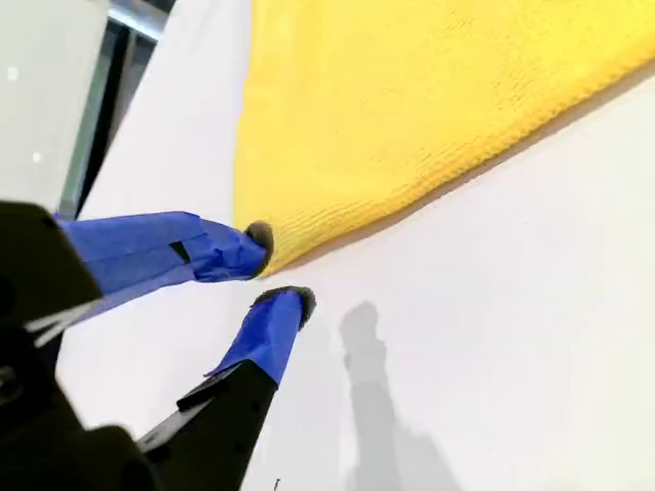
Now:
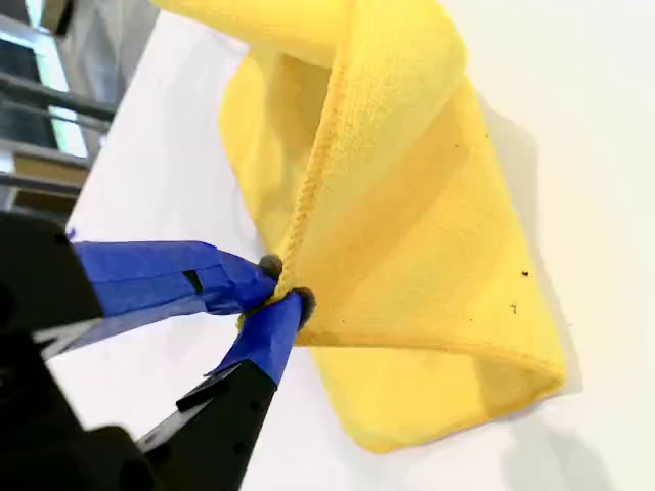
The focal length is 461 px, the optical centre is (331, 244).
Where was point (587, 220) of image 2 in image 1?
out of view
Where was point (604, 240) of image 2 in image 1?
out of view
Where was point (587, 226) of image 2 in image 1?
out of view
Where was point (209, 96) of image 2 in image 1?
out of view
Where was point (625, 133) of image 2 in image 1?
out of view
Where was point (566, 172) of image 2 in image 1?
out of view
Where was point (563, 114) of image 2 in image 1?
out of view
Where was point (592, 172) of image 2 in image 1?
out of view
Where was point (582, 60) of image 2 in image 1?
out of view
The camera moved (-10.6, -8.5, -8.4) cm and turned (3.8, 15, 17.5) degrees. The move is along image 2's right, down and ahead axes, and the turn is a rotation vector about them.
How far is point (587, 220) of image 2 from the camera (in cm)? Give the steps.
Match in image 1: out of view, so can't triangulate
Estimated depth ≈ 22.3 cm
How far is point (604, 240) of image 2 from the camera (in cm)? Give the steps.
Match in image 1: out of view, so can't triangulate
Estimated depth ≈ 21.8 cm
